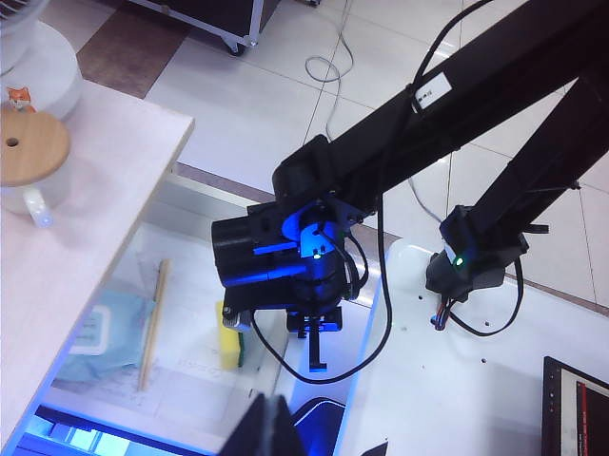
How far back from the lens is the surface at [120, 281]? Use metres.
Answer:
0.637 m
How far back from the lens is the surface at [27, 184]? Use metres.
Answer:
0.437 m
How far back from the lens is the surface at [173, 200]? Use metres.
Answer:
0.724 m
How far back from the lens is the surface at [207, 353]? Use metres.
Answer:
0.626 m
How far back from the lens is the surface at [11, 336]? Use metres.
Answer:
0.432 m
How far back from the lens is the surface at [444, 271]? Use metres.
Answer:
0.529 m
